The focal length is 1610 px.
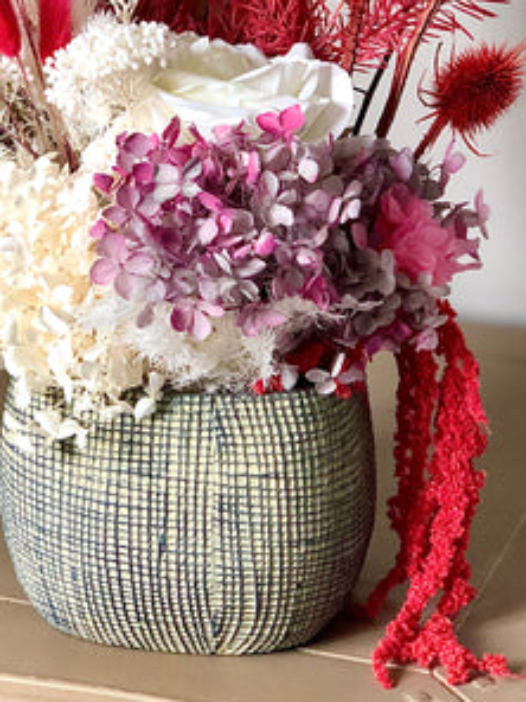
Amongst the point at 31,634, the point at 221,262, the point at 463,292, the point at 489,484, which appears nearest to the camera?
the point at 221,262

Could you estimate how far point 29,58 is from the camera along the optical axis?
2.59 feet

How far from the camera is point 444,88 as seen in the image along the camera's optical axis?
81cm

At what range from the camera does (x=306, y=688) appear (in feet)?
2.68

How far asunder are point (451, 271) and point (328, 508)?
0.14 meters

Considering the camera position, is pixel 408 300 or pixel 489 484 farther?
pixel 489 484

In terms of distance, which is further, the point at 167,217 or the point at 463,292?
the point at 463,292

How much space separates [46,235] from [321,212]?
14 cm

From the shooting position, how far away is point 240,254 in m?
0.71

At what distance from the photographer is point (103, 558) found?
815 millimetres

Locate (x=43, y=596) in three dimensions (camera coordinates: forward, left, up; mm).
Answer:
(852, 114, -127)

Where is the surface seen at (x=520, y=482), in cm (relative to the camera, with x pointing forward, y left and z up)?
(108, -17, -9)

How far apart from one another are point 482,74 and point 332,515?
0.23 m

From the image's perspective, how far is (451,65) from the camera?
819 mm

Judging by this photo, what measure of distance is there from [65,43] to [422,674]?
1.19 feet

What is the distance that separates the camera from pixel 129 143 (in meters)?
0.72

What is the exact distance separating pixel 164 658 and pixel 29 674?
70 millimetres

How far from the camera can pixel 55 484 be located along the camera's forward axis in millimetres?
818

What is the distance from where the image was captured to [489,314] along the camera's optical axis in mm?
1419

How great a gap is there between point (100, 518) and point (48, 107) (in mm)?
206

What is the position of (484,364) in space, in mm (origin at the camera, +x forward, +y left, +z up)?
(1292, -176, -10)

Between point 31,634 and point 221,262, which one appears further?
point 31,634

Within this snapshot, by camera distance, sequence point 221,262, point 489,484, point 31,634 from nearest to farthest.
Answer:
point 221,262 < point 31,634 < point 489,484
